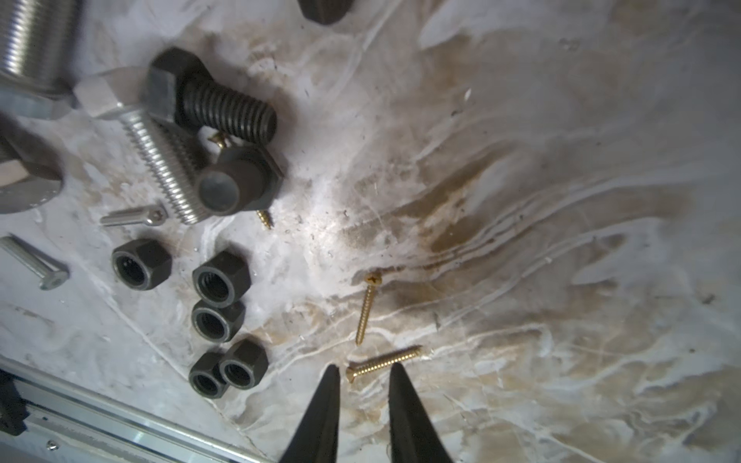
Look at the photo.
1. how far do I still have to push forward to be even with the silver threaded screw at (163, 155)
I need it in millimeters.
34 mm
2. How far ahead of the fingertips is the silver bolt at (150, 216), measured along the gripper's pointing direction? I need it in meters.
0.044 m
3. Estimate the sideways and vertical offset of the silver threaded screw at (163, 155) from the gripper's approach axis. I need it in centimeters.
left 7.1 cm and up 6.8 cm
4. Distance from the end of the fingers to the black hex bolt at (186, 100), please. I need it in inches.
4.1 in
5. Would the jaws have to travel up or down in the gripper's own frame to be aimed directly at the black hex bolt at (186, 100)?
up
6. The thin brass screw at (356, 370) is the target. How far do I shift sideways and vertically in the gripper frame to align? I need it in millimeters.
left 3 mm and down 29 mm
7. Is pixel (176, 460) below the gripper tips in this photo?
yes
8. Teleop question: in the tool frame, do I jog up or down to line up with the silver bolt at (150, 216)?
up
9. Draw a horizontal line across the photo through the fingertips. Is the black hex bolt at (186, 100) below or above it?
above
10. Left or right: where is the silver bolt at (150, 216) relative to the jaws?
left
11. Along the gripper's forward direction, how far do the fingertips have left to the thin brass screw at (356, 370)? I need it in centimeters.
2.4 cm
